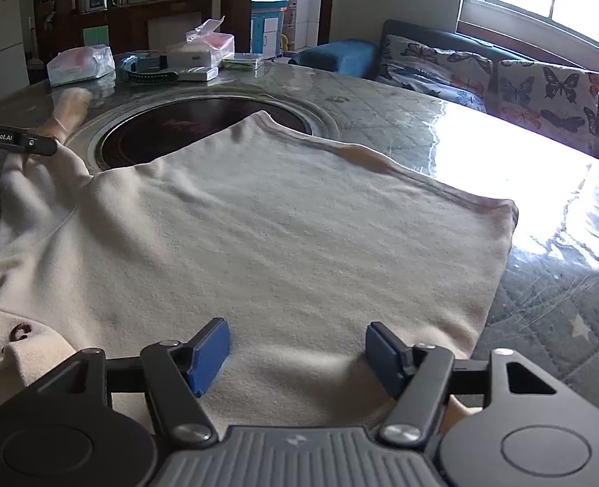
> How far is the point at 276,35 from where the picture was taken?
approx. 128.2 inches
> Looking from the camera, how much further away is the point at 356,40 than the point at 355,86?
approx. 49.3 inches
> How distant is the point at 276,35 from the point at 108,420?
approx. 153.1 inches
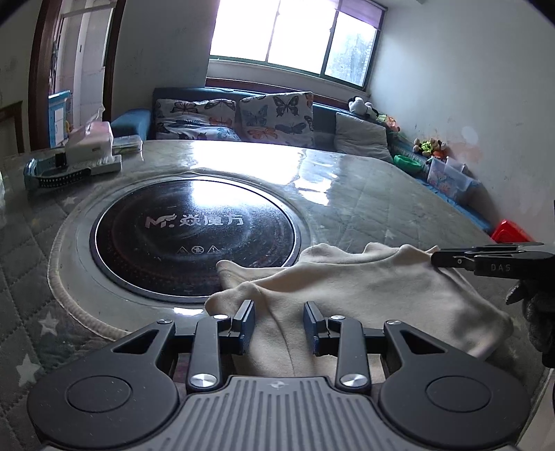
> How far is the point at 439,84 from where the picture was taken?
approx. 72.3 inches
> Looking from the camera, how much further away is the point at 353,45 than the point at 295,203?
approx. 81.7 inches
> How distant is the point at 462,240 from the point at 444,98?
approx. 94.3 inches
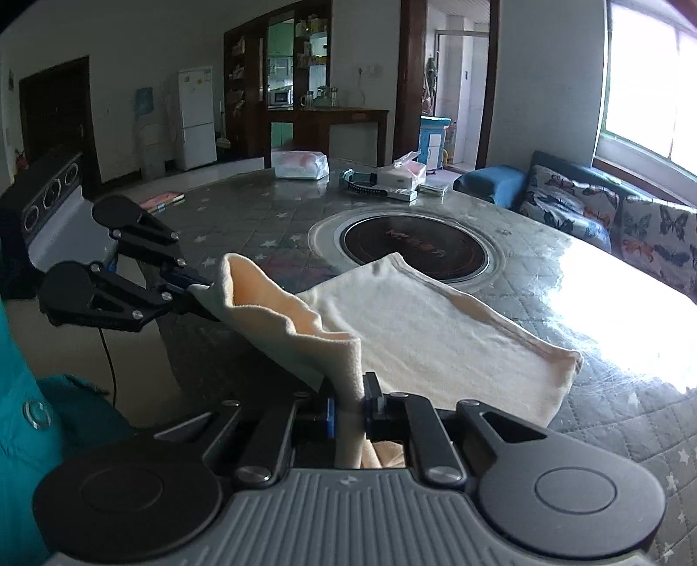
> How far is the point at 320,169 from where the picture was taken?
approx. 31.0 inches
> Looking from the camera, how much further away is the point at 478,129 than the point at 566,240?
approx. 127.7 inches
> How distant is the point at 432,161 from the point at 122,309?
approx. 152.2 inches
